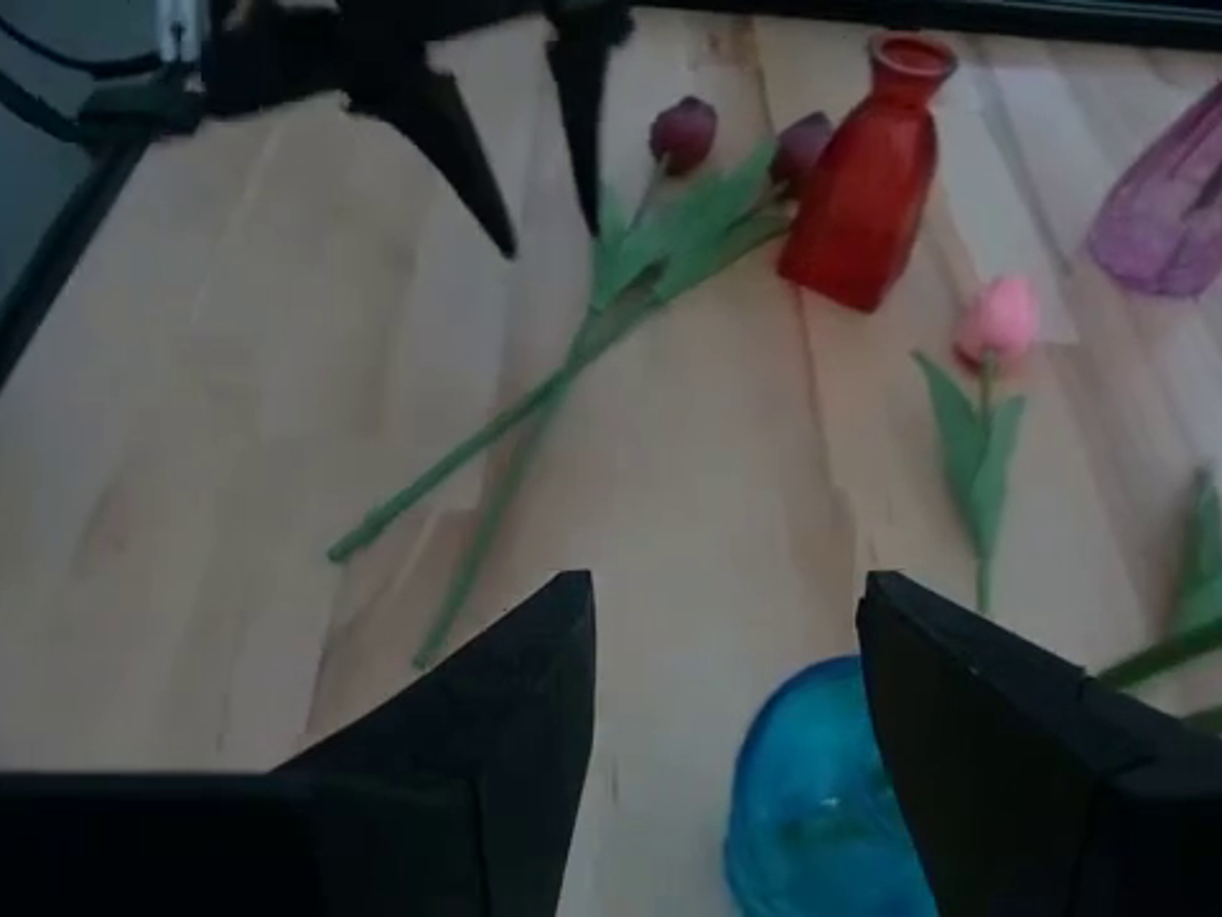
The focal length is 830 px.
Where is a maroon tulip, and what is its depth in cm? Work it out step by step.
Position in the image: (686, 126)
Edge pixels: (657, 160), (710, 108)
Size in pixels = √((710 - 657)² + (160 - 108)²) = 74 px
Actual size ≈ 3.9 cm
Distance = focal length · actual size / size in pixels = 830 · 3.9 / 74 = 43.7 cm
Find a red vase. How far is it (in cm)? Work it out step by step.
Position in the image: (856, 225)
Edge pixels: (826, 152), (927, 185)
Size in pixels = √((927 - 826)² + (185 - 152)²) = 106 px
Actual size ≈ 4.6 cm
Distance = focal length · actual size / size in pixels = 830 · 4.6 / 106 = 36.0 cm
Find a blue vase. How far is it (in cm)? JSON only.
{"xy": [821, 862], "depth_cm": 17.6}
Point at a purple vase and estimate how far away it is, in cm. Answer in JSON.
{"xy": [1172, 225], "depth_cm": 40.0}
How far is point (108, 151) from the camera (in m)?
0.416
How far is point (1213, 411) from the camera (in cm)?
37.3
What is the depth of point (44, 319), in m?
0.347
